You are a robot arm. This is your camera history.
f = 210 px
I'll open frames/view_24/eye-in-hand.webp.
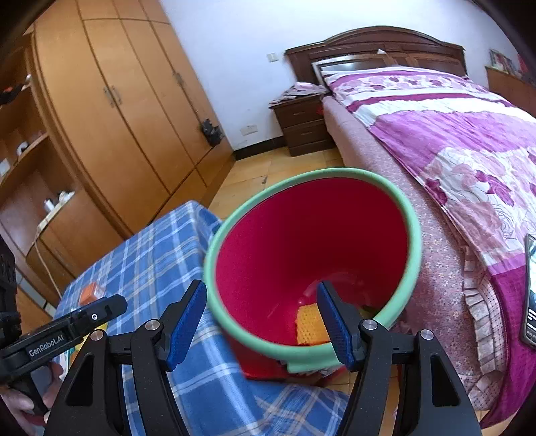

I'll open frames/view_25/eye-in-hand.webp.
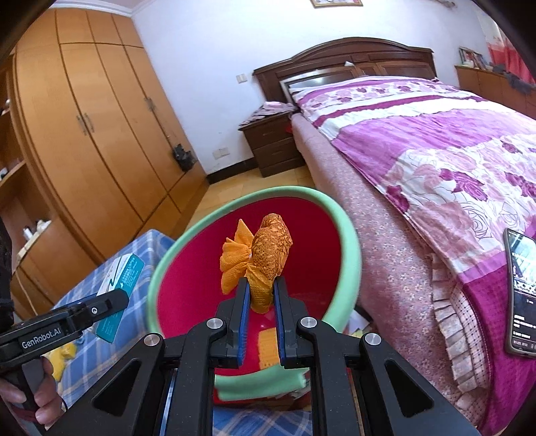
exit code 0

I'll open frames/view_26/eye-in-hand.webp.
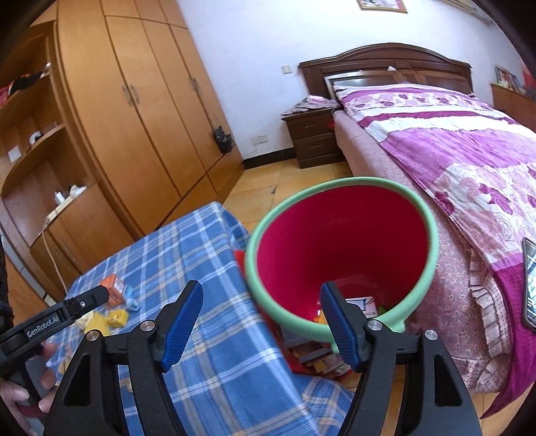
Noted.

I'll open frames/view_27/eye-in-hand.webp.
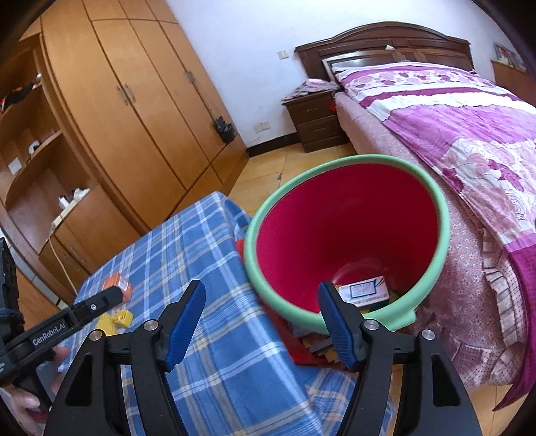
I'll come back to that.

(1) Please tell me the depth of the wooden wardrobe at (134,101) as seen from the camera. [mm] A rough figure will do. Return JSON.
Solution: {"value_mm": 868}
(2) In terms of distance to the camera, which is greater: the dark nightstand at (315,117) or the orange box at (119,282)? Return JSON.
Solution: {"value": "dark nightstand"}
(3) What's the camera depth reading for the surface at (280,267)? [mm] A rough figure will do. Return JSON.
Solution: {"value_mm": 302}
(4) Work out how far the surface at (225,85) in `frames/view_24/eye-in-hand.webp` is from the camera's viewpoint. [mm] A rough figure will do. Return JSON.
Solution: {"value_mm": 1685}
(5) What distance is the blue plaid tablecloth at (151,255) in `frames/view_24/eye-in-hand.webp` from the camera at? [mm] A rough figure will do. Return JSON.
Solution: {"value_mm": 365}
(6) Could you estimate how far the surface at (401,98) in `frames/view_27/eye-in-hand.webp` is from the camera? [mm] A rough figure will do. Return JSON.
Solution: {"value_mm": 694}
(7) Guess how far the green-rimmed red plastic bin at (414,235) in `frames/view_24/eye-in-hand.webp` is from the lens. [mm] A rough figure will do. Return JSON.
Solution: {"value_mm": 150}
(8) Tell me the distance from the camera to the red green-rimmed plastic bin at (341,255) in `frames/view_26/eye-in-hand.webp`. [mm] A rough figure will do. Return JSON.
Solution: {"value_mm": 388}
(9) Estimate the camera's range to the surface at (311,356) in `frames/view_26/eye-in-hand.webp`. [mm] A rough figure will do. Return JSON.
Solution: {"value_mm": 351}
